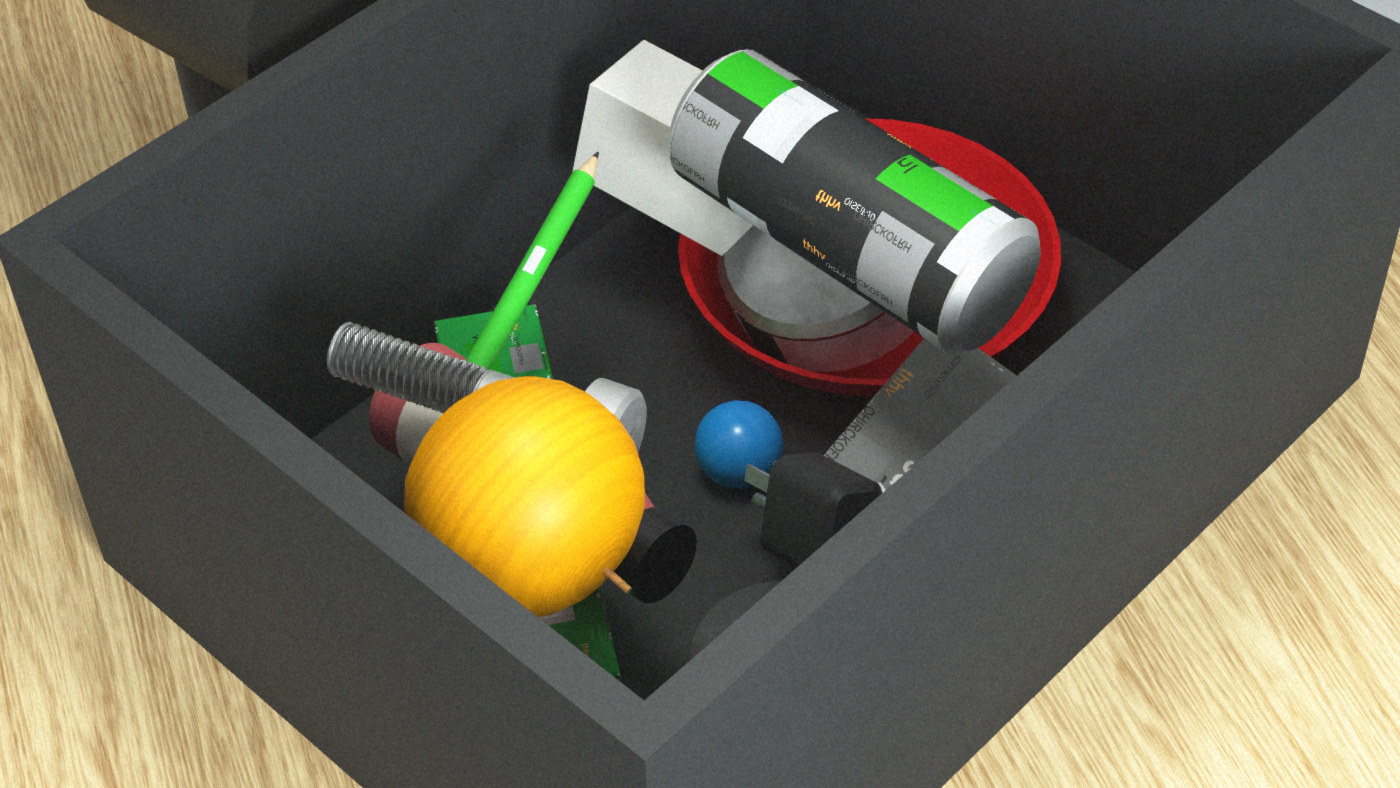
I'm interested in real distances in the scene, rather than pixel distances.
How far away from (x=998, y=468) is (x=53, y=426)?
0.422 metres

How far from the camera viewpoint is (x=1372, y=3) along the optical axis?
238.3 centimetres

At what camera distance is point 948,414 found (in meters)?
0.882

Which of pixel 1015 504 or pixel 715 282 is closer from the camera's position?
pixel 1015 504

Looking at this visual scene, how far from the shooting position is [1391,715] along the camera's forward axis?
83.6 centimetres

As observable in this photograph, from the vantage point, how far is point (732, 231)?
2.965ft

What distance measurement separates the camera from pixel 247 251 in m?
0.848

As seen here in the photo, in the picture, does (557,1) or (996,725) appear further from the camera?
(557,1)

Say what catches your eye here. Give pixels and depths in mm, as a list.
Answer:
- charger [807, 503]: 827 mm
- pen [533, 265]: 839 mm

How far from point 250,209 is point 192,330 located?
0.163 feet

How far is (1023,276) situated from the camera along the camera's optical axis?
0.806 m

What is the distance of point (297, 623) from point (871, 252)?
8.97 inches

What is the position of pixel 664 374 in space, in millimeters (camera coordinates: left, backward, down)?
(14, -952, -8)

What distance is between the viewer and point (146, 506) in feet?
2.689

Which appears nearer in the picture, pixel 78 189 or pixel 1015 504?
pixel 1015 504

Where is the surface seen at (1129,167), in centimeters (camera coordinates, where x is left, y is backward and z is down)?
(-17.4, -95.0, -9.2)

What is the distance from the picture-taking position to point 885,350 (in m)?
0.919

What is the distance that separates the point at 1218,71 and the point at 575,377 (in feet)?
0.916
